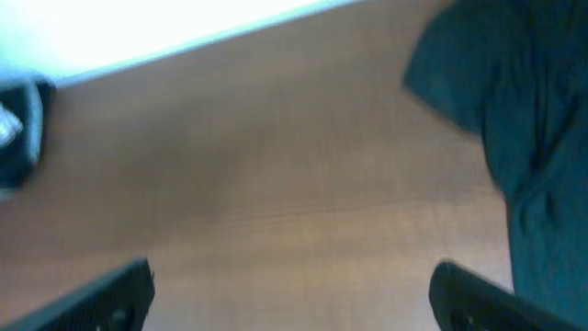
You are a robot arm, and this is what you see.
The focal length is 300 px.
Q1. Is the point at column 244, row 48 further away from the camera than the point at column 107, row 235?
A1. Yes.

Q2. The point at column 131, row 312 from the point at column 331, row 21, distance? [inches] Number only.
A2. 23.4

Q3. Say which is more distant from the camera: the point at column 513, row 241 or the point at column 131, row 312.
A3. point at column 513, row 241

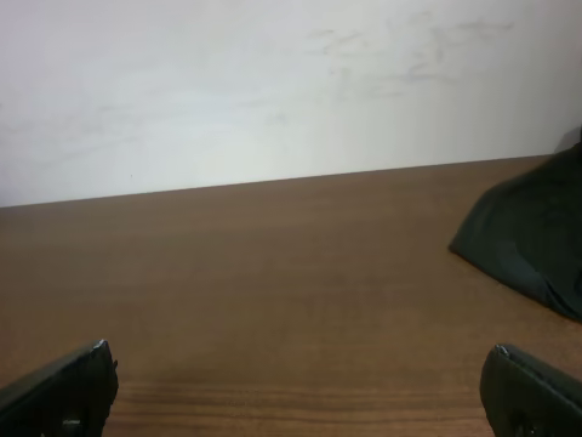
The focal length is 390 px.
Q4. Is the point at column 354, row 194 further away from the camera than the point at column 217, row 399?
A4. Yes.

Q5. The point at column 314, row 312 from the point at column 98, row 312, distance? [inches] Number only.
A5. 8.8

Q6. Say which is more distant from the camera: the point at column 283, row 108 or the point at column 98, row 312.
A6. point at column 283, row 108

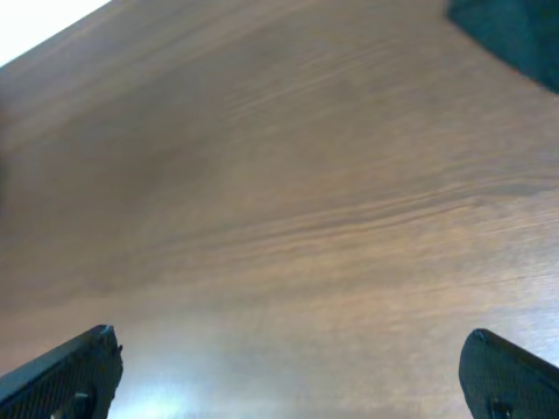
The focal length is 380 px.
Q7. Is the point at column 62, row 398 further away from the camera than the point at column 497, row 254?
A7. No.

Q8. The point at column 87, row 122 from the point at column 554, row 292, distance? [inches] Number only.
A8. 24.5

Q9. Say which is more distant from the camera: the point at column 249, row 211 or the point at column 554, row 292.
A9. point at column 249, row 211

